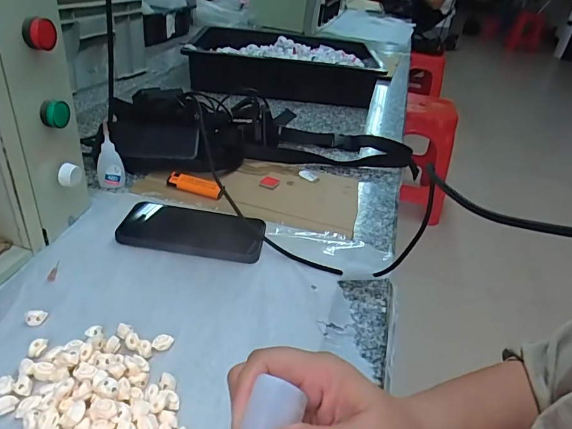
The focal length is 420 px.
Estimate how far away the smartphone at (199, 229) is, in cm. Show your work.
Opposite edges: (120, 223), (262, 245)
Physical size parallel to the image plane ~ 17.0 cm
Apparent size = sqrt((262 - 120)**2 + (245 - 223)**2) = 144 px
Distance = focal length * physical size / apparent size = 420 * 17.0 / 144 = 49.6 cm
